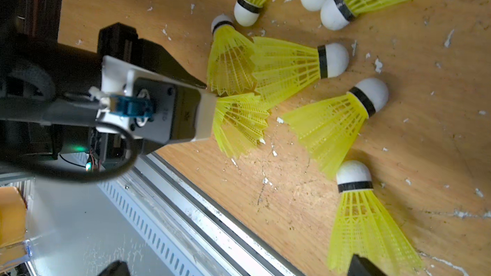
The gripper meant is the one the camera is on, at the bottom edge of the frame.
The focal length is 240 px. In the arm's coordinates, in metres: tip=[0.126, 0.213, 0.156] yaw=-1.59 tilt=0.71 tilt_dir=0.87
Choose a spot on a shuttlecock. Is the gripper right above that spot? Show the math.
Shuttlecock: pixel (365, 225)
Spot straight below the gripper: (321, 192)
Gap right in the picture ≈ 0.038 m
Gap up in the picture ≈ -0.013 m
Picture right, in the arm's axes = (cos(yaw), sin(yaw)) = (cos(-1.59), sin(-1.59)) = (-0.019, -1.000)
Picture up, in the arm's axes = (-sin(yaw), cos(yaw)) = (1.000, -0.019)
Move = gap right · picture right + gap up · picture up = 0.038 · (-0.019, -1.000) + (-0.013) · (1.000, -0.019) = (-0.014, -0.038) m
New position = tip + move = (0.126, 0.213) + (-0.014, -0.038) = (0.112, 0.175) m
Distance to move = √((-0.014)² + (-0.038)²) = 0.040 m
Lined up (within 0.02 m)? 0.040 ≥ 0.02, so no
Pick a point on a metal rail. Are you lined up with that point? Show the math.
Metal rail: pixel (183, 239)
Spot straight below the gripper: (321, 192)
Gap right in the picture ≈ -0.180 m
Gap up in the picture ≈ -0.087 m
Picture right, in the arm's axes = (cos(yaw), sin(yaw)) = (cos(-1.59), sin(-1.59)) = (-0.019, -1.000)
Picture up, in the arm's axes = (-sin(yaw), cos(yaw)) = (1.000, -0.019)
Move = gap right · picture right + gap up · picture up = -0.180 · (-0.019, -1.000) + (-0.087) · (1.000, -0.019) = (-0.084, 0.182) m
New position = tip + move = (0.126, 0.213) + (-0.084, 0.182) = (0.042, 0.395) m
Distance to move = √((-0.084)² + 0.182²) = 0.200 m
Lined up (within 0.02 m)? 0.200 ≥ 0.02, so no
